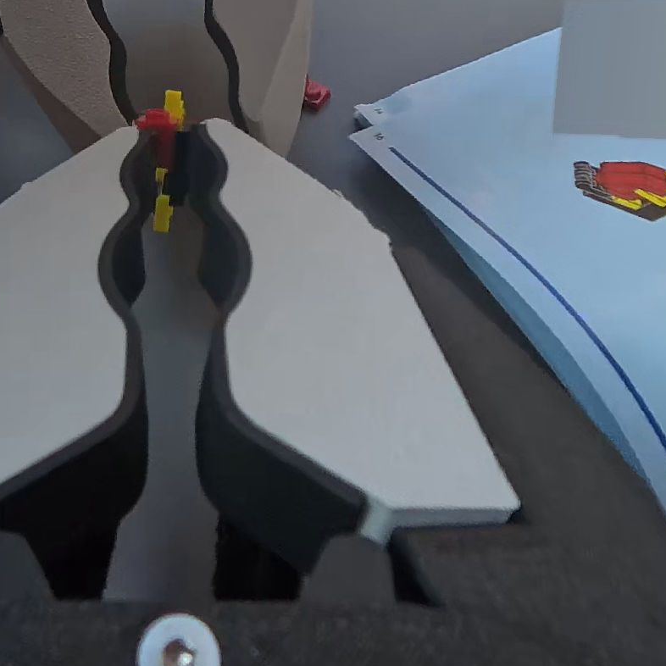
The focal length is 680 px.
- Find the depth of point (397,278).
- 9.5 cm
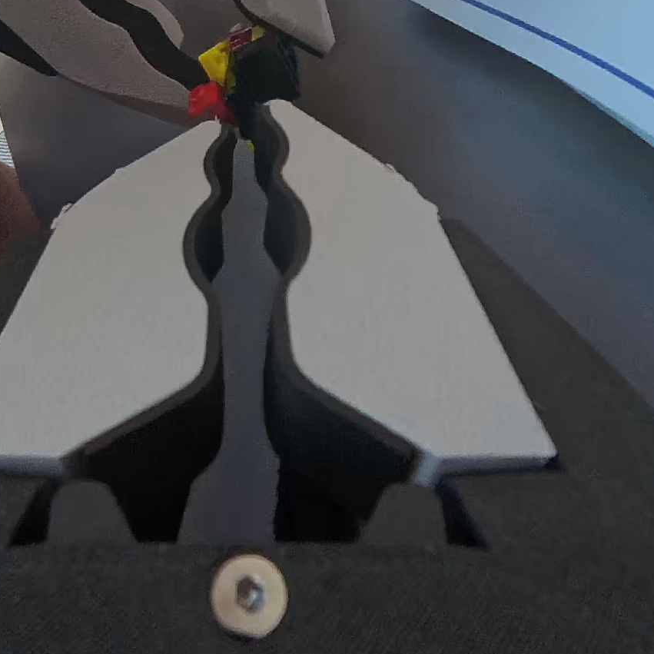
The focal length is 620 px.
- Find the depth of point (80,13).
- 13.7 cm
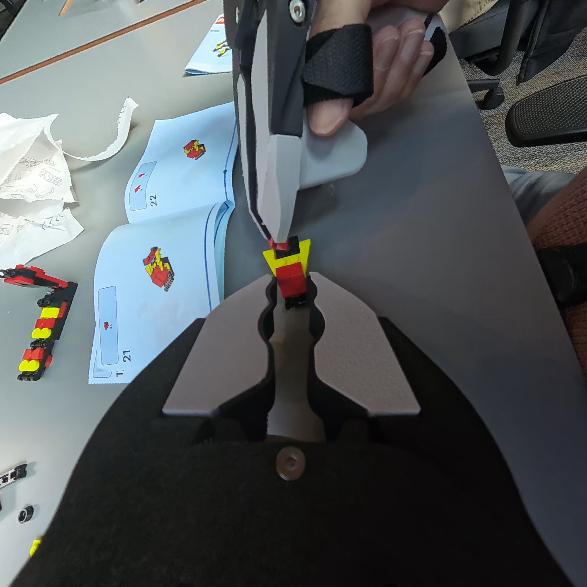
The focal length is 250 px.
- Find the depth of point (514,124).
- 29.1 cm
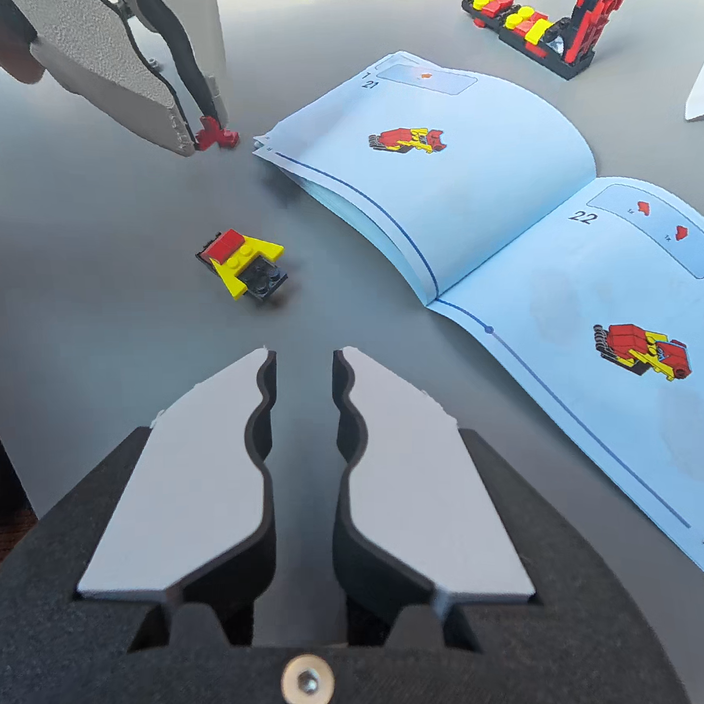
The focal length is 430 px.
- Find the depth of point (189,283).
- 20.2 cm
